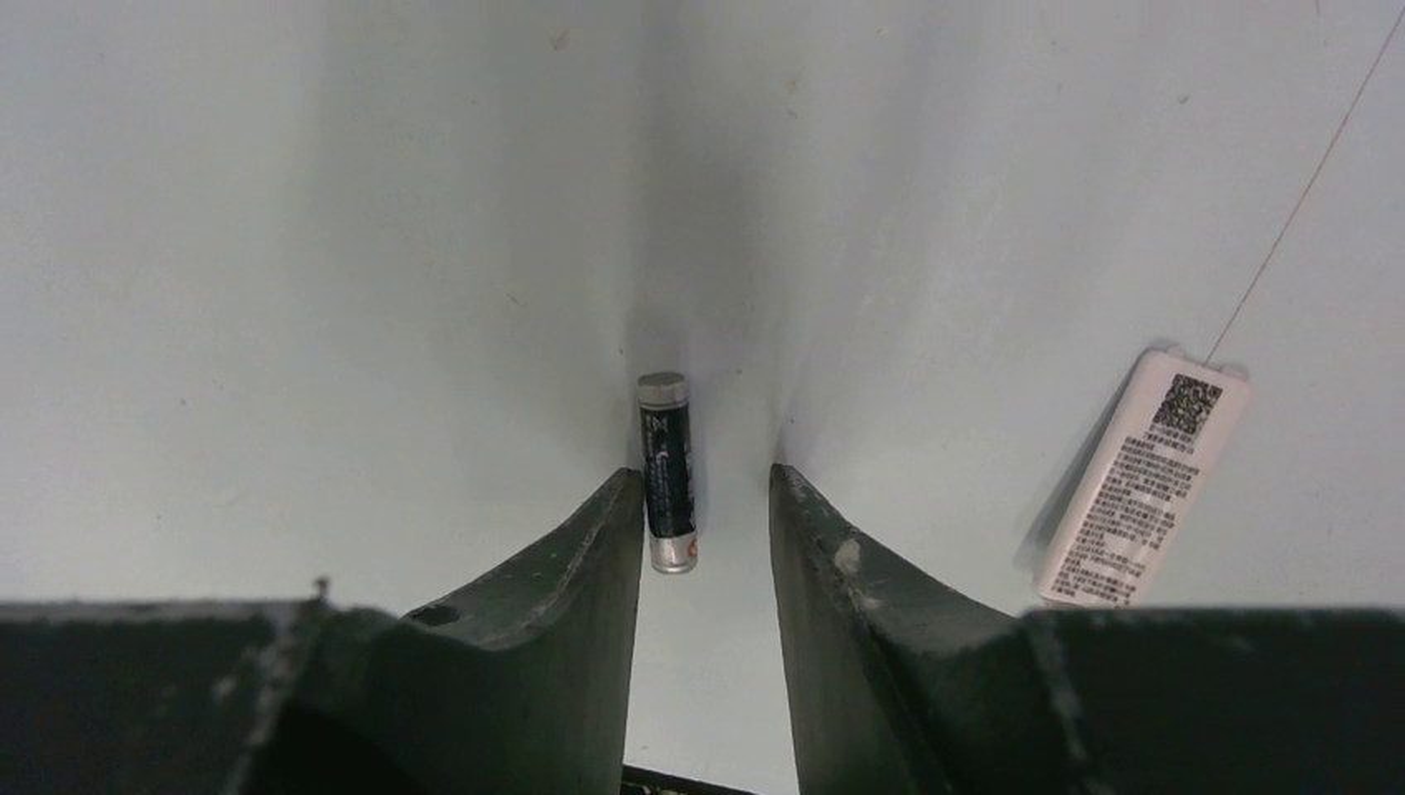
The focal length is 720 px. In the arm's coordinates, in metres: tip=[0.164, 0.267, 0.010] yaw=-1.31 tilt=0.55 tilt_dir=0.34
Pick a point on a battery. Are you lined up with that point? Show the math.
Battery: at (665, 431)
Spot straight below the gripper: (706, 478)
Error right in the picture ≈ -0.008 m
Error up in the picture ≈ 0.013 m
Picture right, in the arm's axes = (cos(yaw), sin(yaw)) = (cos(-1.31), sin(-1.31)) = (0.258, -0.966)
Picture up, in the arm's axes = (-sin(yaw), cos(yaw)) = (0.966, 0.258)
Move = error right × picture right + error up × picture up = -0.008 × (0.258, -0.966) + 0.013 × (0.966, 0.258) = (0.010, 0.011) m
New position = tip + move = (0.164, 0.267) + (0.010, 0.011) = (0.174, 0.278) m
Length of the move = √(0.010² + 0.011²) = 0.015 m
Lined up (within 0.02 m)? 0.015 < 0.02, so yes
